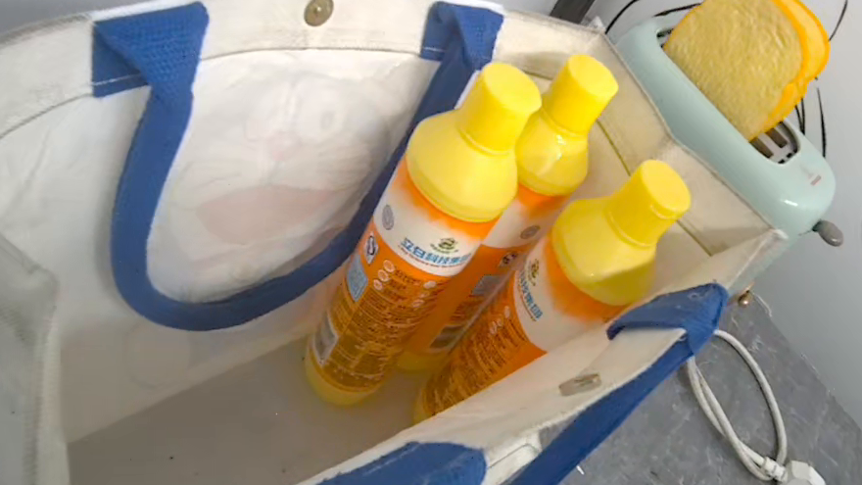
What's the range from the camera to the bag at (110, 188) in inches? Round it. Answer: 9 inches
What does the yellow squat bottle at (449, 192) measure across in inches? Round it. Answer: 2 inches
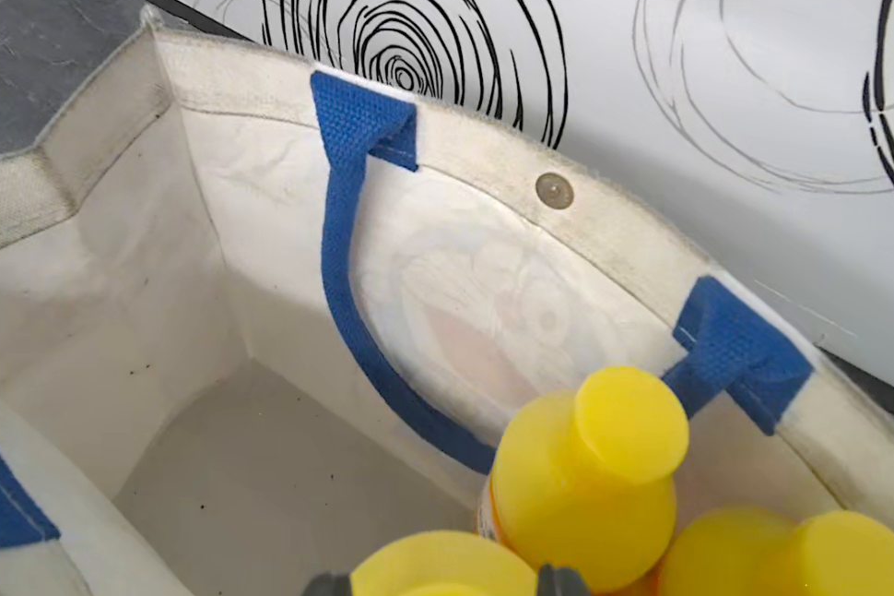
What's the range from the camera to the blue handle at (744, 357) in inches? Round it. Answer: 7 inches
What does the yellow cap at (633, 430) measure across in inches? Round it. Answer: 1 inch
